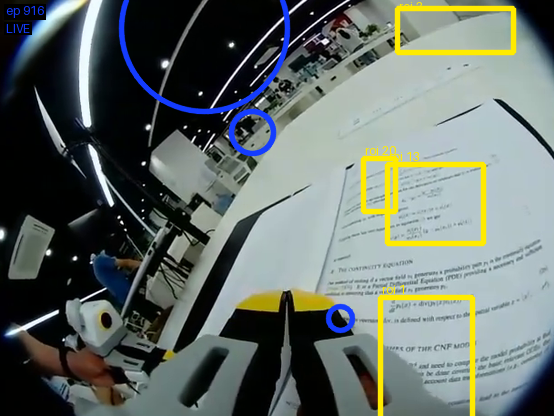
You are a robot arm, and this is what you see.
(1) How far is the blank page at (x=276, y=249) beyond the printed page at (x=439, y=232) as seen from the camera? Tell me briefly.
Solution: 140 millimetres farther.
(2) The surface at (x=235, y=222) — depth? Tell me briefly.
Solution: That's 461 millimetres.
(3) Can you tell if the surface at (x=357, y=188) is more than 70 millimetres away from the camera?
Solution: Yes
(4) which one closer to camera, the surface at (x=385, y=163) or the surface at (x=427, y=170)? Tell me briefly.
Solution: The surface at (x=427, y=170) is in front.
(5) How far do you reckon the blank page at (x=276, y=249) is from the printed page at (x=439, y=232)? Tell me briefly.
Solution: Roughly 171 millimetres.
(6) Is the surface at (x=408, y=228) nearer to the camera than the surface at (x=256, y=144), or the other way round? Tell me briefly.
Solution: The surface at (x=408, y=228) is in front.
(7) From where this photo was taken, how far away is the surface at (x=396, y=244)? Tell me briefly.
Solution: Somewhere near 99 millimetres.
